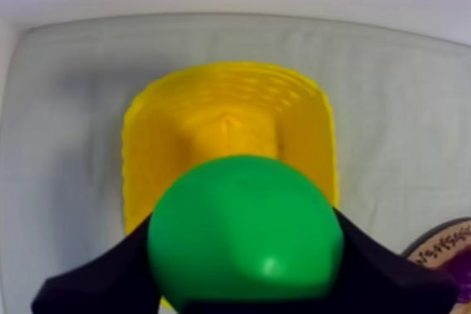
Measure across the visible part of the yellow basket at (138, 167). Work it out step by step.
True span ~ 19.0 cm
Edge pixels: (122, 155), (333, 126)
Apparent span = sqrt((333 - 122)**2 + (155 - 126)**2) = 213 px
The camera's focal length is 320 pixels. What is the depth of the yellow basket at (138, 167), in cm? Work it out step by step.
Depth = focal length * true span / apparent span = 320 * 19.0 / 213 = 28.5 cm
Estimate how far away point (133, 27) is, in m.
0.398
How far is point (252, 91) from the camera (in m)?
0.338
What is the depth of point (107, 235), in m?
0.381
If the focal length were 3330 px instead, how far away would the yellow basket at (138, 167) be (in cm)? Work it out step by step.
Depth = focal length * true span / apparent span = 3330 * 19.0 / 213 = 297.0 cm
